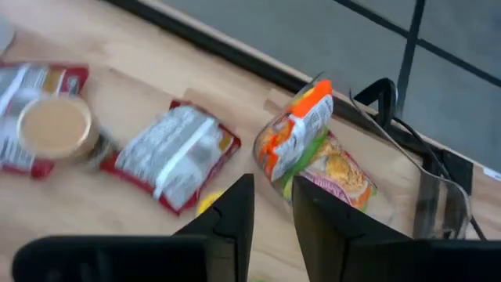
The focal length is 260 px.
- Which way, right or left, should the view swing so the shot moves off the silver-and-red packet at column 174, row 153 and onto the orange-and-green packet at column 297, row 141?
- right
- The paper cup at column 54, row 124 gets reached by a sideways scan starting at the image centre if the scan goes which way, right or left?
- left
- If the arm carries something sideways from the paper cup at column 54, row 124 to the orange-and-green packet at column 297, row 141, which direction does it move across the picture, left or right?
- right
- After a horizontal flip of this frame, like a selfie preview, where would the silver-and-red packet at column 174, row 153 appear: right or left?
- right
